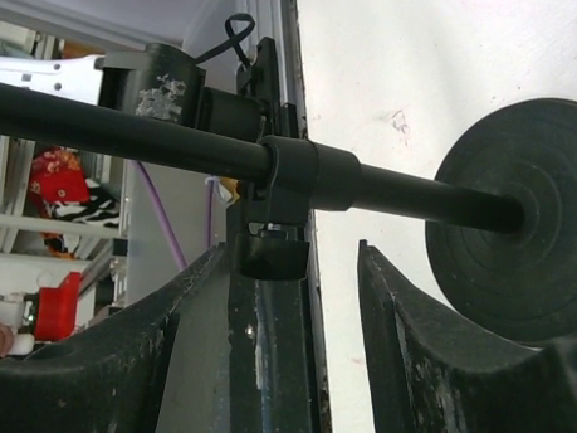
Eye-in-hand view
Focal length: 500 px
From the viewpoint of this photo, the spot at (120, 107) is 40 centimetres away.
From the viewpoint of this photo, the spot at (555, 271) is 21 centimetres away.
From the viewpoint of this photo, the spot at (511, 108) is 23 centimetres away.
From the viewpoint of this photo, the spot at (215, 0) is 66 centimetres away.
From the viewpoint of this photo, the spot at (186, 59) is 41 centimetres away.
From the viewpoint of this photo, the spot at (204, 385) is 12 centimetres away.
